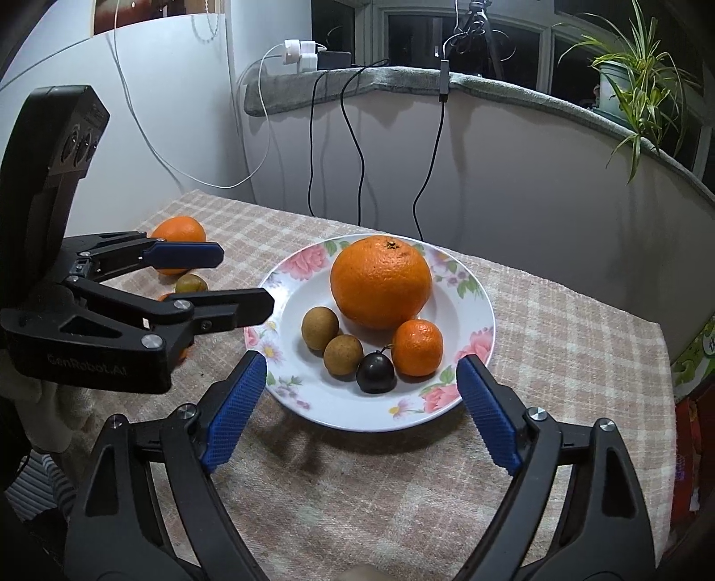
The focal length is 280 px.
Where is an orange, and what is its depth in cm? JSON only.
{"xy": [380, 279], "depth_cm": 17.8}
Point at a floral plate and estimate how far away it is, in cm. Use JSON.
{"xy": [299, 380], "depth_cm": 16.4}
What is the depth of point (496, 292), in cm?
24.6
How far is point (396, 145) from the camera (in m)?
0.42
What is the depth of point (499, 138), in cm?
33.2
